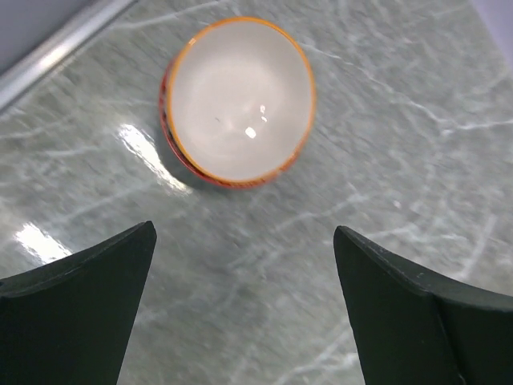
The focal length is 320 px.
Someone facing the camera is told to glance toward the metal strip at (86, 24). With 12 o'clock straight ahead, should they glance nearer 3 o'clock or 9 o'clock?
Answer: 3 o'clock
In an upside-down mirrored copy of this picture, flipped only top to bottom, which half holds the metal strip at (86, 24): left or right?
Answer: left
